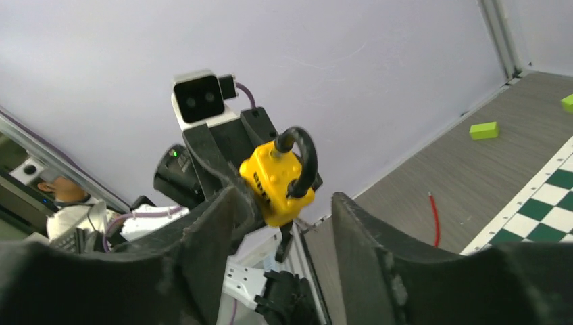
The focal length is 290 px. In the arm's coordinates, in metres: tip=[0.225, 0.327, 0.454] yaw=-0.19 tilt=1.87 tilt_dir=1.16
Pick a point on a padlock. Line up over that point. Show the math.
Padlock: at (276, 186)
Where the gripper would land: below the image
Error right in the image: about -0.007 m
Error up in the image: about 0.019 m
Image right, in the arm's axes = (cos(yaw), sin(yaw)) = (cos(-0.19), sin(-0.19)) = (0.982, -0.189)
Image up, in the arm's axes = (-sin(yaw), cos(yaw)) = (0.189, 0.982)
Move = error right * image right + error up * image up = -0.007 * (0.982, -0.189) + 0.019 * (0.189, 0.982) = (-0.003, 0.020) m
New position = tip + move = (0.225, 0.327) + (-0.003, 0.020) = (0.222, 0.347) m
Length of the move = sqrt((-0.003)^2 + 0.020^2) = 0.02022 m
Lined up before moving (within 0.02 m)? 0.02022 >= 0.02, so no
